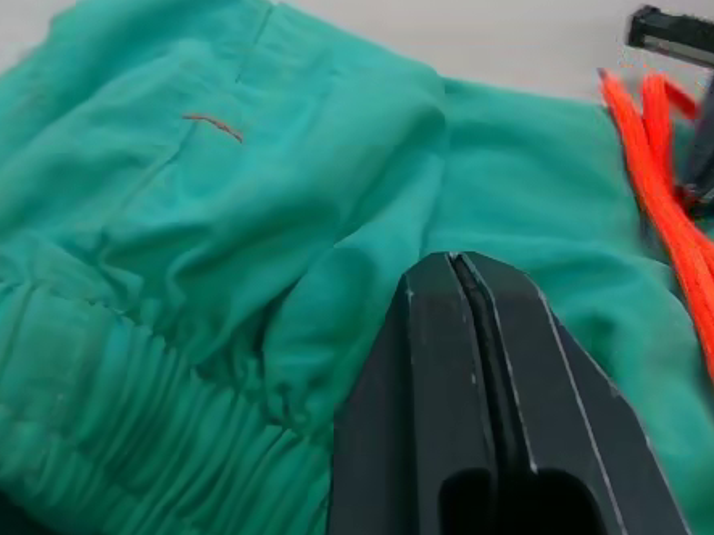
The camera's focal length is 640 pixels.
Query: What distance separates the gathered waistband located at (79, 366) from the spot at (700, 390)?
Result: Around 9 cm, point to point.
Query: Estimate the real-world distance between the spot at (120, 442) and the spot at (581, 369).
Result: The distance is about 5 cm.
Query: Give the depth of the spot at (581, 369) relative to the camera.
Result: I'd say 7 cm.
